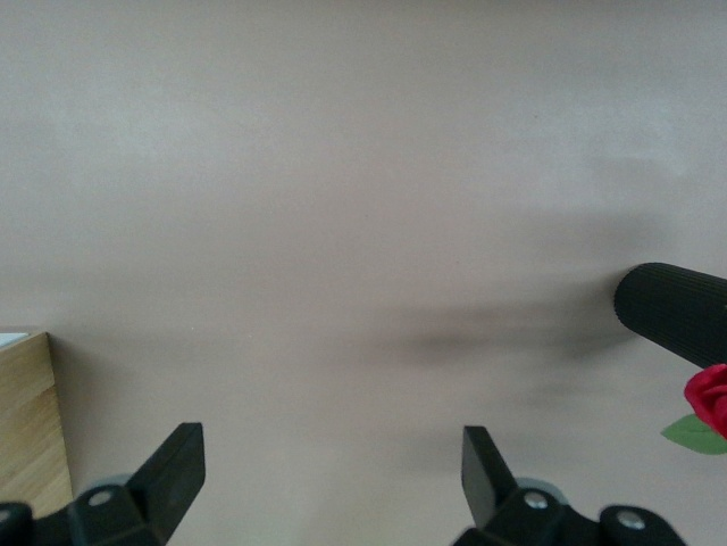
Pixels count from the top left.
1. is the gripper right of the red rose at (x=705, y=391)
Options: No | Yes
No
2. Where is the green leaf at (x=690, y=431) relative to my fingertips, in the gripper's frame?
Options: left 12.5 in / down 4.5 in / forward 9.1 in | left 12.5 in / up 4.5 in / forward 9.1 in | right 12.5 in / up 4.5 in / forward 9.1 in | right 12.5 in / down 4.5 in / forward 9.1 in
right 12.5 in / down 4.5 in / forward 9.1 in
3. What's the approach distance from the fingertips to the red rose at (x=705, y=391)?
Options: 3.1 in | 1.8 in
3.1 in
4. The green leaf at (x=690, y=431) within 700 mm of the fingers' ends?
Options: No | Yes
Yes
